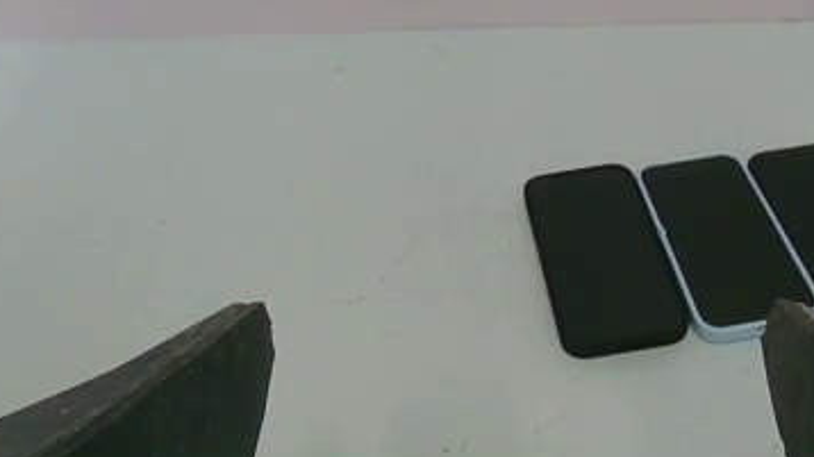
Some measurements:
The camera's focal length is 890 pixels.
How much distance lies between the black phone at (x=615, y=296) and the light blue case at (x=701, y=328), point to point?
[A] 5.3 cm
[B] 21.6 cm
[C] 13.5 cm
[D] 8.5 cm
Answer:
[A] 5.3 cm
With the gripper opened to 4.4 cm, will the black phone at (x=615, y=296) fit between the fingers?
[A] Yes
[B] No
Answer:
[B] No
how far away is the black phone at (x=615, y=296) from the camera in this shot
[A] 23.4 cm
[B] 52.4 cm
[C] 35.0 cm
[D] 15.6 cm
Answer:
[B] 52.4 cm
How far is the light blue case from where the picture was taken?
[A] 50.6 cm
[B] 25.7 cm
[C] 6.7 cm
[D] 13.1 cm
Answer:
[A] 50.6 cm
